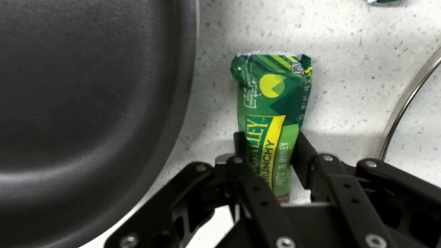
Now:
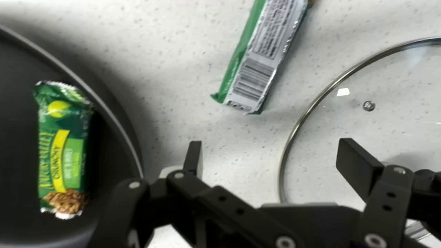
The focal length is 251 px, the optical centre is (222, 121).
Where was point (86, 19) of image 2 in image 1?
out of view
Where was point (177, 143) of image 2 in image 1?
[240, 40]
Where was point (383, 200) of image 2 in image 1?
on the gripper
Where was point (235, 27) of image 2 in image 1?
out of view
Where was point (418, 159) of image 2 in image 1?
out of view
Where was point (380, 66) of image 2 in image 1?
out of view
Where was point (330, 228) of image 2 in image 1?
on the gripper
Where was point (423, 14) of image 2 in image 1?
out of view
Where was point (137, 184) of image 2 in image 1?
on the gripper
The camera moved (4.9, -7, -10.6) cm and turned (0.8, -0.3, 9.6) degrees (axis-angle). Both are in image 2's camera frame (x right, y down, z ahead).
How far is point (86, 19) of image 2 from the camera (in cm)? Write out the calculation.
Match in image 1: out of view, so can't triangulate
Depth ≈ 20.2 cm
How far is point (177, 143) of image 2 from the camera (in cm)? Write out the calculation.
Match in image 1: (240, 40)
Lens distortion: small
With the camera's turn undone = (240, 40) rotated by (-0.8, 0.3, -9.6) degrees = (228, 42)
Parallax in y = 42 - 143 = -101 px
Pixels from centre = 42 - 121 = -79 px
Depth = (focal length * move down - pixels from centre * move ahead) / parallax = (251 * (-7) - (-79) * (-10.6)) / (-101) = (-1757 - 837.4) / (-101) = -2594.4 / (-101) = 25.7 cm
